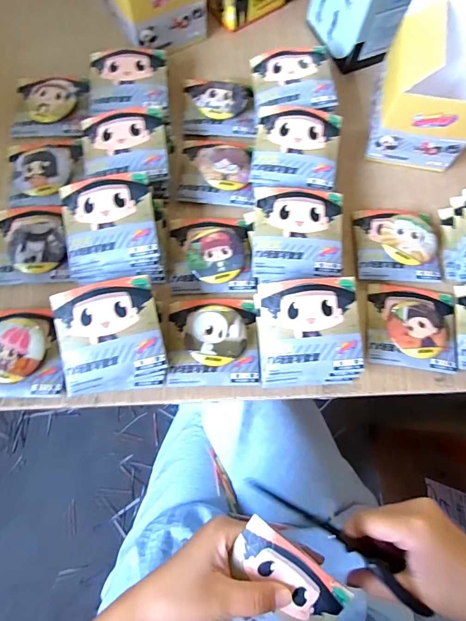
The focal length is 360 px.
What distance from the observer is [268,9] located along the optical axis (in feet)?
1.54

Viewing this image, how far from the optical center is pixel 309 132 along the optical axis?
14.30 inches

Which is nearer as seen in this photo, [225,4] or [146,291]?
[146,291]

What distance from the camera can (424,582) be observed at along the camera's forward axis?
25.7 cm

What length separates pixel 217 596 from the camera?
0.818 feet

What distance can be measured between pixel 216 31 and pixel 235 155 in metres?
0.21

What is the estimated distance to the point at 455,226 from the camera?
36.8 cm

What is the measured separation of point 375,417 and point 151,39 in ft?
3.51

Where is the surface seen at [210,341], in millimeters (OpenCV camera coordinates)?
(-20, 28, 330)

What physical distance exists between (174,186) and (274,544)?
1.119ft

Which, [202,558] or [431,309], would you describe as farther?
[431,309]

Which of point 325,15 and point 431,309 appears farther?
point 325,15

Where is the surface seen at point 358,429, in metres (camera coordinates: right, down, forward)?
(0.385, 0.368, 1.118)

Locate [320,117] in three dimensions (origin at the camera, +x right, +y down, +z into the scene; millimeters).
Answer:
(88, -196, 367)

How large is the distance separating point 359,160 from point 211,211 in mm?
179

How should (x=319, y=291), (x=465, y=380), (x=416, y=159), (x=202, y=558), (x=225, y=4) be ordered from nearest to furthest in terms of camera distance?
(x=202, y=558) < (x=319, y=291) < (x=465, y=380) < (x=416, y=159) < (x=225, y=4)

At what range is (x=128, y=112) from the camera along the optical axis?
1.215 ft

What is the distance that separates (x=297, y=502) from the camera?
15.90 inches

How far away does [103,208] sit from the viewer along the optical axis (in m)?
0.33

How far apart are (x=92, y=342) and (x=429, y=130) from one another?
14.90 inches

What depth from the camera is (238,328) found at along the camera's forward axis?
336 mm

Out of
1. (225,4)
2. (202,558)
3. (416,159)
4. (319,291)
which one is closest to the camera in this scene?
(202,558)

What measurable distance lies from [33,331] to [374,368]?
1.031 feet
